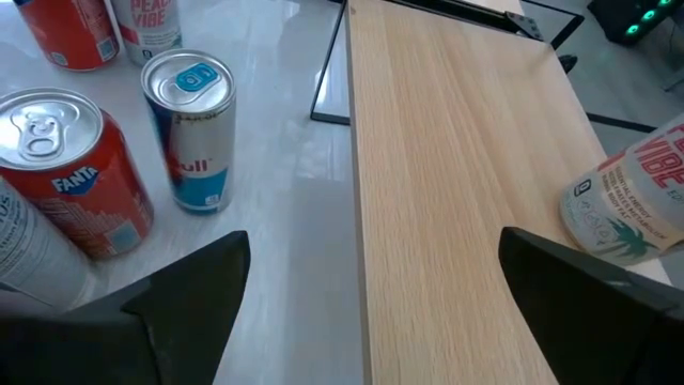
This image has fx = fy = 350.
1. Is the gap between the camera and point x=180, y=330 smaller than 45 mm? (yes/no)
no
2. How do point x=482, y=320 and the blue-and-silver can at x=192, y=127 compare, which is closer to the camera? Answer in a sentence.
Point x=482, y=320 is nearer.
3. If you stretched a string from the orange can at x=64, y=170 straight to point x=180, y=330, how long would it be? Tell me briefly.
~158 mm
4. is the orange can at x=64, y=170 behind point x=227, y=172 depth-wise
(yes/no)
no
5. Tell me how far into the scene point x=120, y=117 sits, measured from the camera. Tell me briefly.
Looks like 333 mm.
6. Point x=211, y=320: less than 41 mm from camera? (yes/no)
no
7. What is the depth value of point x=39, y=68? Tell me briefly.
334 mm.
